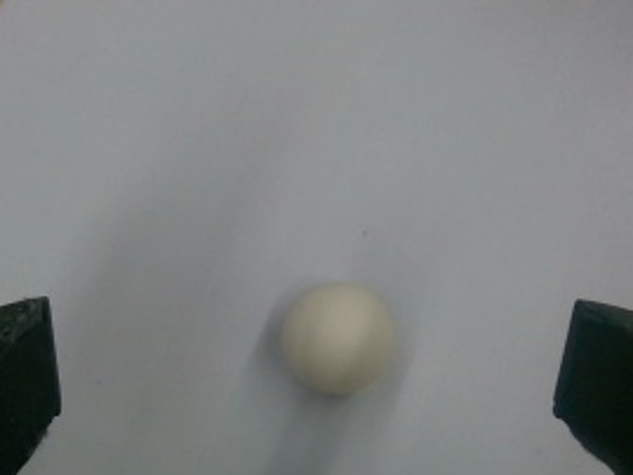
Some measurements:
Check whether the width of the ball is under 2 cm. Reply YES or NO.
NO.
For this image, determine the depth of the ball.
Seen from the camera, the ball lies at a depth of 16.5 cm.
